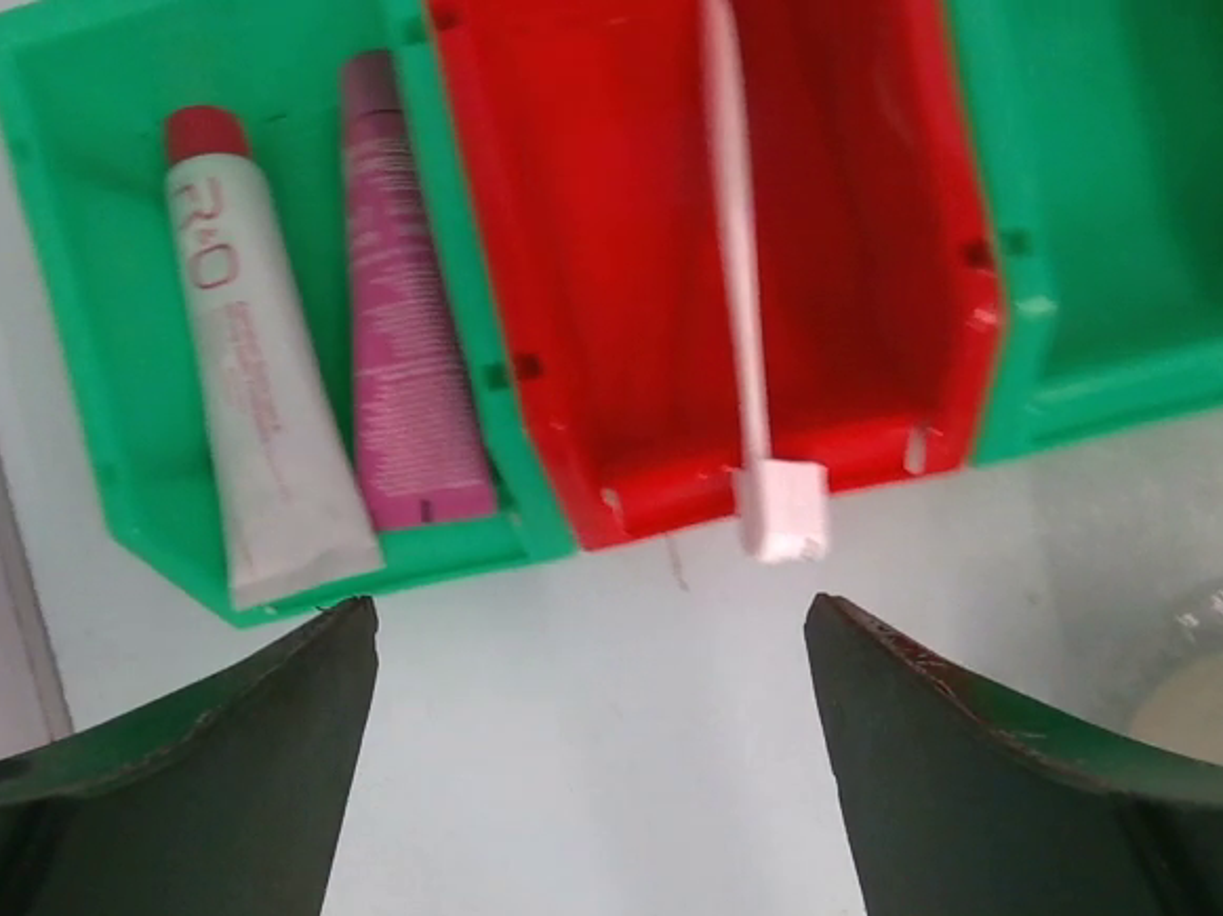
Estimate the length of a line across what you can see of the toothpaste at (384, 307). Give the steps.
Physical span ≈ 12.8 cm
Edge pixels: (343, 137), (437, 523)
Span in the image = √((437 - 343)² + (523 - 137)²) = 397 px
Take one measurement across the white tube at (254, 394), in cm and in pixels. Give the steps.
Physical span ≈ 16.1 cm
Edge pixels: (174, 114), (309, 587)
Span in the image = √((309 - 174)² + (587 - 114)²) = 492 px
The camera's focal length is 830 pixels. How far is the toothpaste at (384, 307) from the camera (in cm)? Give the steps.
Distance = focal length × physical span / span in the image = 830 × 12.8 / 397 = 26.8 cm
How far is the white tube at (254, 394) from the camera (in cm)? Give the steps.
Distance = focal length × physical span / span in the image = 830 × 16.1 / 492 = 27.2 cm
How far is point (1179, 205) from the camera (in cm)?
26.5
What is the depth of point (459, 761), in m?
0.309
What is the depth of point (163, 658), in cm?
31.7
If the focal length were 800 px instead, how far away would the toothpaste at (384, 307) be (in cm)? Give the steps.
Distance = focal length × physical span / span in the image = 800 × 12.8 / 397 = 25.8 cm
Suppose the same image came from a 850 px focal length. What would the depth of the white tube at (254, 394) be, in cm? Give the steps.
Distance = focal length × physical span / span in the image = 850 × 16.1 / 492 = 27.8 cm
